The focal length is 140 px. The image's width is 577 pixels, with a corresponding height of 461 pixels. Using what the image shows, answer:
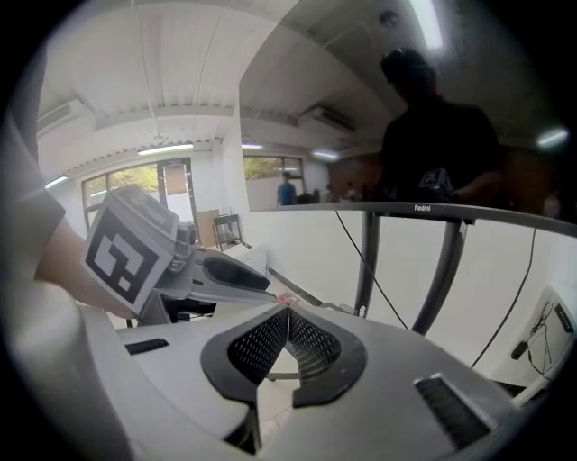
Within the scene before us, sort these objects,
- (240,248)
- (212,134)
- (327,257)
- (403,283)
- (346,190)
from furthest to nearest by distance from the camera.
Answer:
(212,134), (240,248), (327,257), (403,283), (346,190)

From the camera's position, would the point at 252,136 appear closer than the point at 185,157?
Yes

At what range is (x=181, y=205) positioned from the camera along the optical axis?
2.777 meters

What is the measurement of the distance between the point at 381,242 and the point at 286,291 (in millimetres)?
1117

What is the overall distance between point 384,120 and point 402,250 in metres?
0.642

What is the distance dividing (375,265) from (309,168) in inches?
12.56

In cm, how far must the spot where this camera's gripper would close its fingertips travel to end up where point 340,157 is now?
23.0

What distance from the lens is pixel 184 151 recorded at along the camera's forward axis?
2.484 metres

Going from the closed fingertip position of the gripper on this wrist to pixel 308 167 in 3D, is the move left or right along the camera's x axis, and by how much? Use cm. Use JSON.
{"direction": "right", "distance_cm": 4.6}

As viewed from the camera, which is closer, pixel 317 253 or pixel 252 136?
pixel 252 136

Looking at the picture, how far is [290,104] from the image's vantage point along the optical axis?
0.261 m

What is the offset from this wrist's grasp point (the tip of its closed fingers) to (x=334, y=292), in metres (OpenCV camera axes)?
(0.352, 0.417, 0.877)

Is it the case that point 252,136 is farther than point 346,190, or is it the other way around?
point 252,136

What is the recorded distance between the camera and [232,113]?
1783mm

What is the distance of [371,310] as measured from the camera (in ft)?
2.407

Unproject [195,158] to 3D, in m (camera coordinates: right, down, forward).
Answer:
(-2.303, -1.767, 2.665)

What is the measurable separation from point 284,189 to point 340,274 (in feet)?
2.570

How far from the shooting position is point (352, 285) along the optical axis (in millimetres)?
850

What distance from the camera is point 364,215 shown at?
0.335m

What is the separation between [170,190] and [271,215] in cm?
296.8

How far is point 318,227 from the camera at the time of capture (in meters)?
0.980

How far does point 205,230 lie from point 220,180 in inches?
51.31

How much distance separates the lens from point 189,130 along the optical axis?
194.5cm

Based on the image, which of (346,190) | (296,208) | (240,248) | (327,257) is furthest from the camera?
(240,248)

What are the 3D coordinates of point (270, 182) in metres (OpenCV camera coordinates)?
(-0.065, -0.157, 0.413)

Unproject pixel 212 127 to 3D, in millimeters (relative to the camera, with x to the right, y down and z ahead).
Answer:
(-1598, -2140, 2152)

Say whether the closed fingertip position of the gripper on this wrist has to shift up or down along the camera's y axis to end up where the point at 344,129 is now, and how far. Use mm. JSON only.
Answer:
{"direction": "up", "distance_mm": 225}
